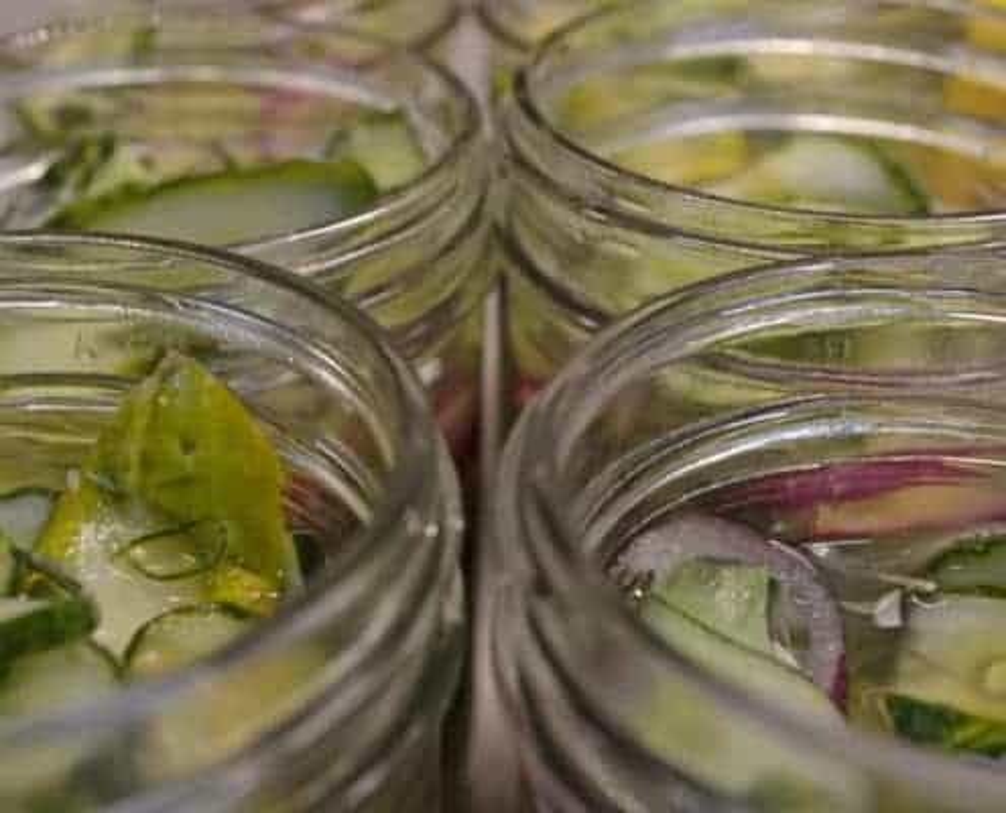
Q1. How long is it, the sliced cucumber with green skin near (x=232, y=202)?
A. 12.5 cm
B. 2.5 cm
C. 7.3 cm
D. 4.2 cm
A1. D

